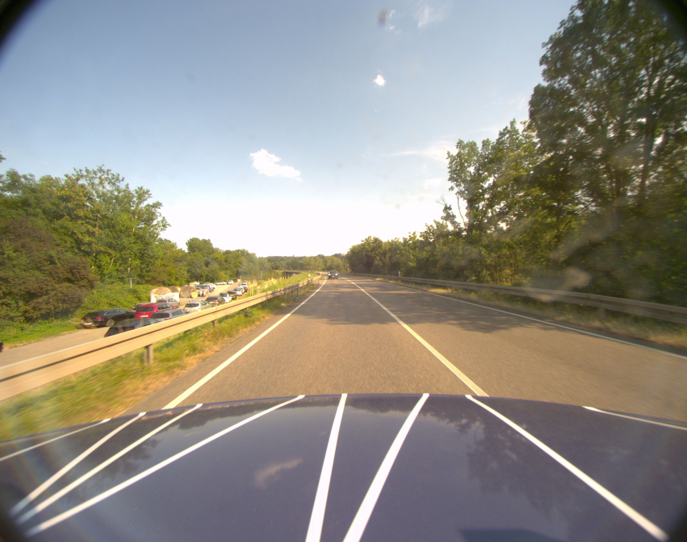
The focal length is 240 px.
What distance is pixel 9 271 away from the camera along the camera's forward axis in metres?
17.7

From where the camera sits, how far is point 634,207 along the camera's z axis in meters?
7.39

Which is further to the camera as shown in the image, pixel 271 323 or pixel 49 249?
pixel 49 249

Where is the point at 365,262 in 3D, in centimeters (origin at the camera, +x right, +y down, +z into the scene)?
(532, -289, 6288)

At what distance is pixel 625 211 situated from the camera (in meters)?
7.18

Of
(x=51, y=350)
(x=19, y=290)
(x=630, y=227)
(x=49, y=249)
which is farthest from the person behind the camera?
(x=49, y=249)

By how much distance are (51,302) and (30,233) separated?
6.24 meters

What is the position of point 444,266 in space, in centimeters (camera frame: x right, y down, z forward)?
(897, -64, 2170)

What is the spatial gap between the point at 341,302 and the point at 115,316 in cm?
2156

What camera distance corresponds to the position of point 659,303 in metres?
6.18

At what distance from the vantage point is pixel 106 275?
33.9 meters

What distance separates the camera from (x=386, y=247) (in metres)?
47.6

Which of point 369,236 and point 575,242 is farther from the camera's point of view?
point 369,236

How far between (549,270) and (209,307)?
29358mm

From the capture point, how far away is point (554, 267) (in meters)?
10.8

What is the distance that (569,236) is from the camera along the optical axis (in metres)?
9.24

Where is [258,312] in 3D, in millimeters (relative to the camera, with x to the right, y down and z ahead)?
(-3392, 1525, 9474)

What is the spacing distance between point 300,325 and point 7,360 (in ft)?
58.2

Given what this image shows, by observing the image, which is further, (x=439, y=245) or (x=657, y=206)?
(x=439, y=245)

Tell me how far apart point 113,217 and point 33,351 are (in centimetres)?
2923

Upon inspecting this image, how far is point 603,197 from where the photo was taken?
7669 mm

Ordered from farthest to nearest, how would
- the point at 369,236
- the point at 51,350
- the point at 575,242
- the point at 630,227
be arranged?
the point at 369,236
the point at 51,350
the point at 575,242
the point at 630,227

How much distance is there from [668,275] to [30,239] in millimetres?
37143
